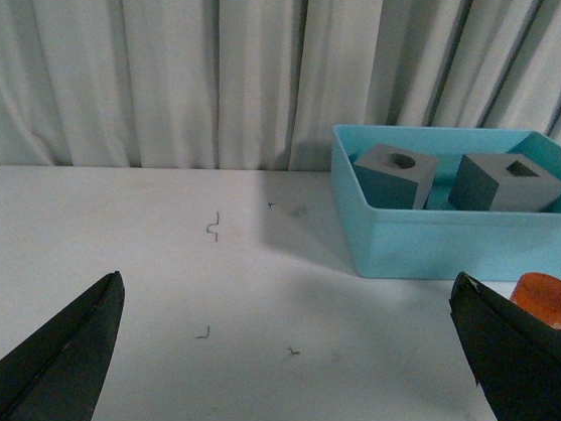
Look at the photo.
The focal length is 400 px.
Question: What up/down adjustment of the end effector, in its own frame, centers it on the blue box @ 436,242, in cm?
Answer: It's 19.6 cm down in the gripper's frame.

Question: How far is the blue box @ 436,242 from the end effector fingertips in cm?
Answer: 39.2 cm from the fingertips.

